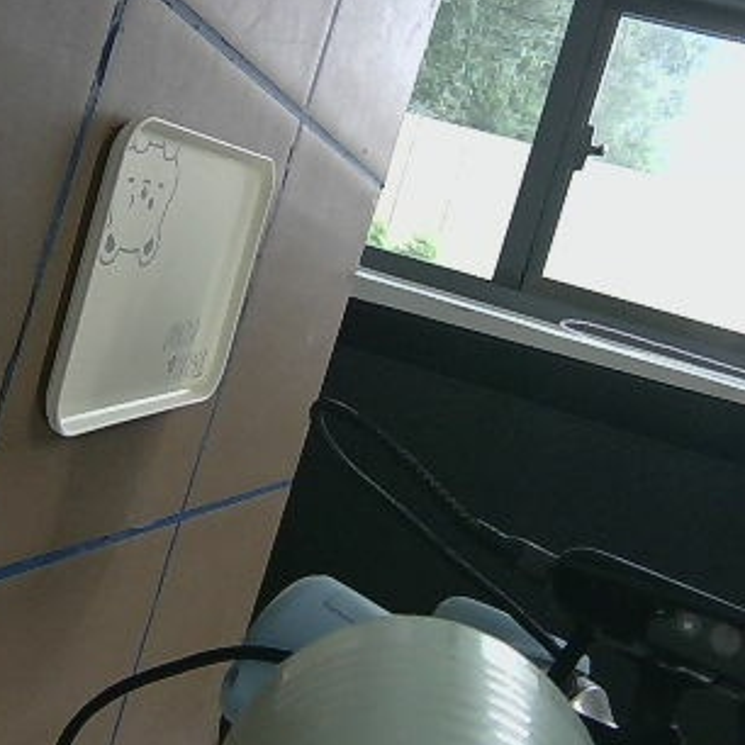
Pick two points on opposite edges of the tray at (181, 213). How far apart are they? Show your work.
Real span ≈ 22.3 cm
Edges: (123, 421), (202, 134)
Apparent span = √((202 − 123)² + (421 − 134)²) = 298 px
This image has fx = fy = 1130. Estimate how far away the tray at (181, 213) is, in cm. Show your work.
Distance from the camera = focal length × real span ÷ apparent span = 1130 × 22.3 ÷ 298 = 84.6 cm
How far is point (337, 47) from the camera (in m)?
1.112
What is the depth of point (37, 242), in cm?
66.8
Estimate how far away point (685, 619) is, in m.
0.357
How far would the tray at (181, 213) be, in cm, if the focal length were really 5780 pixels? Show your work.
Distance from the camera = focal length × real span ÷ apparent span = 5780 × 22.3 ÷ 298 = 432.5 cm
